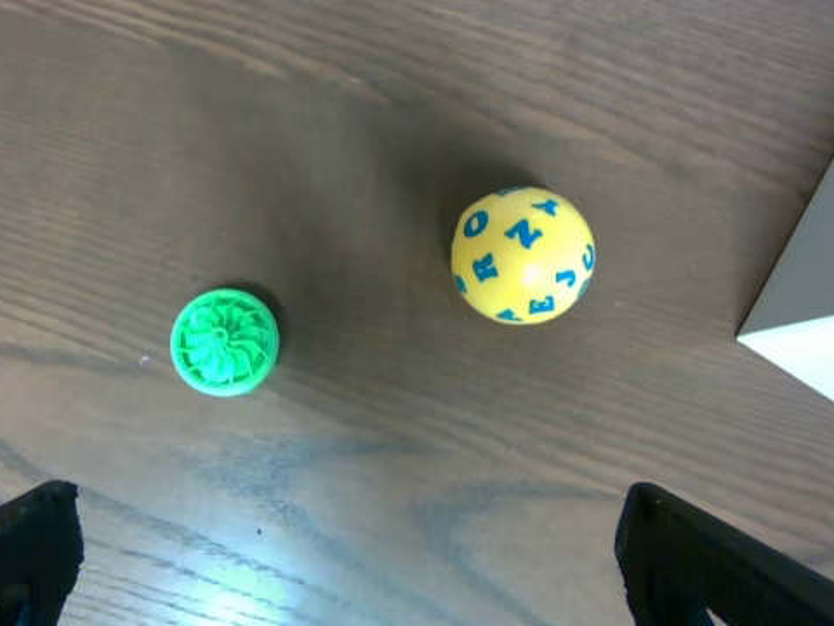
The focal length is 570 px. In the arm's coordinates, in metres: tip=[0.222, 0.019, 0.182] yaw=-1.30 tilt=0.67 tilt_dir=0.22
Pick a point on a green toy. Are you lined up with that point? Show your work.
Green toy: pixel (226, 331)
Spot straight below the gripper: (322, 463)
Error right in the picture ≈ -0.047 m
Error up in the picture ≈ 0.062 m
Picture right, in the arm's axes = (cos(yaw), sin(yaw)) = (cos(-1.30), sin(-1.30)) = (0.267, -0.964)
Picture up, in the arm's axes = (-sin(yaw), cos(yaw)) = (0.964, 0.267)
Move = error right · picture right + error up · picture up = -0.047 · (0.267, -0.964) + 0.062 · (0.964, 0.267) = (0.047, 0.062) m
Goal = tip + move = (0.222, 0.019) + (0.047, 0.062) = (0.269, 0.081) m
Distance to move = √(0.047² + 0.062²) = 0.078 m
Lined up (within 0.02 m)? 0.078 ≥ 0.02, so no
